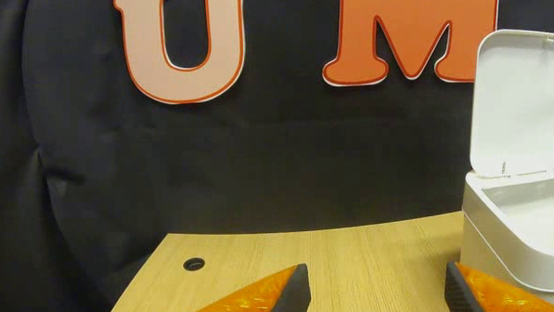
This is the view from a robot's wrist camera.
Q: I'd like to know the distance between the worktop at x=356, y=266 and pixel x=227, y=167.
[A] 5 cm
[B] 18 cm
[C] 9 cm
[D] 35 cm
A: D
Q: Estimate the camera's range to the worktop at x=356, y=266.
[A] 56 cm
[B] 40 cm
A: A
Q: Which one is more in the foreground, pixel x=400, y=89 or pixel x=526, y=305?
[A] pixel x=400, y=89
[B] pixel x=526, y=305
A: B
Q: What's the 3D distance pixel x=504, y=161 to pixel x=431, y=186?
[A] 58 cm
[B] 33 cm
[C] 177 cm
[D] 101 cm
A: B
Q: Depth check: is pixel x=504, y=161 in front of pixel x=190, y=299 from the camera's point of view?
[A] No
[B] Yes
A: B
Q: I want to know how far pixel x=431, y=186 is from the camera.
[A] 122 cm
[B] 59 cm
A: B
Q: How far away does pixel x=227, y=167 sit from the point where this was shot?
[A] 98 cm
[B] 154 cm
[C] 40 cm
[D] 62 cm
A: D
